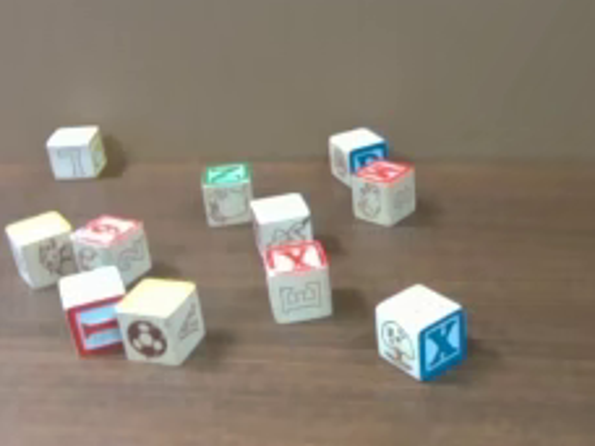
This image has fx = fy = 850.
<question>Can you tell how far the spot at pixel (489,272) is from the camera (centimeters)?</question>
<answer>47.6 cm</answer>
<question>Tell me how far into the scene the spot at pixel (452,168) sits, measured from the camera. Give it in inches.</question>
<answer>24.0 in</answer>
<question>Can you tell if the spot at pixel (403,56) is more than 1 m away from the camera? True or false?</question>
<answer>false</answer>
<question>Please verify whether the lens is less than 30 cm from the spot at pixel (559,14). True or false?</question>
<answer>false</answer>
